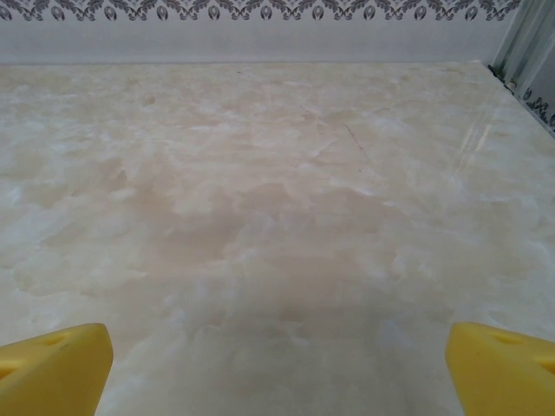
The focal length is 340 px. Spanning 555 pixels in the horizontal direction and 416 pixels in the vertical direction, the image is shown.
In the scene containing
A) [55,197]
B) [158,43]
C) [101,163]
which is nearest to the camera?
[55,197]

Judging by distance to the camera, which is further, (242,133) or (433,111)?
(433,111)

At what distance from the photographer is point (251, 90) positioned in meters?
0.350

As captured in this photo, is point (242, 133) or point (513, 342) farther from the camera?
point (242, 133)

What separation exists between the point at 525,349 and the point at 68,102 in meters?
0.395

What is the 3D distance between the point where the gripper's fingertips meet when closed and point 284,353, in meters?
0.086

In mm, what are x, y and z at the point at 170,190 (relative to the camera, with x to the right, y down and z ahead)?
(-79, -16, 251)

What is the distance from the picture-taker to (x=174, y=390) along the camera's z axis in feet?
0.523

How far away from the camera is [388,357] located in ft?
0.558

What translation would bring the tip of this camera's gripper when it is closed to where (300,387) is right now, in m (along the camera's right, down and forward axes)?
(0.010, 0.048, 0.067)

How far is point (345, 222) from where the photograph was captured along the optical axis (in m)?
0.230

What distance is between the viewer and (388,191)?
251 millimetres

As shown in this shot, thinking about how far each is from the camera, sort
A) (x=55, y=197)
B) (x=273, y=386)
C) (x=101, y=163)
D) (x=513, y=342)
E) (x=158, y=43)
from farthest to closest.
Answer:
(x=158, y=43) > (x=101, y=163) > (x=55, y=197) > (x=273, y=386) > (x=513, y=342)

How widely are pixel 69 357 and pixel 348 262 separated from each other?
160 mm

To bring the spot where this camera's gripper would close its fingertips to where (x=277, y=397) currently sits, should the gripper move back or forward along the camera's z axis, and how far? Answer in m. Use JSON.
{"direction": "forward", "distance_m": 0.064}

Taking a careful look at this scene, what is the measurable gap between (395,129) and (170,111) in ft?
0.688

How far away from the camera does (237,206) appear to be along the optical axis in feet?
0.786

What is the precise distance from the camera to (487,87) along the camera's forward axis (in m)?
0.357

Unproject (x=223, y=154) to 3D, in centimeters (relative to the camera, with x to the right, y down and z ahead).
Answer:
(-4.4, -4.6, 27.9)

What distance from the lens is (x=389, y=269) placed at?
20.5 cm

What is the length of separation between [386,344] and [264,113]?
0.229m

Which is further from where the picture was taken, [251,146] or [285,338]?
[251,146]

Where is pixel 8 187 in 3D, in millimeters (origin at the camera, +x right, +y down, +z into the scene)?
(-202, -18, 252)

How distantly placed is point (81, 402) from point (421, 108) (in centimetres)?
34.2

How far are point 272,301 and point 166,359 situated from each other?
0.062 m

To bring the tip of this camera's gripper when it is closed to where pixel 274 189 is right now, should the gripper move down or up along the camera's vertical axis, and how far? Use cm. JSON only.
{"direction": "up", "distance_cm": 5.2}

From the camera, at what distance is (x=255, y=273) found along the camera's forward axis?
0.667ft
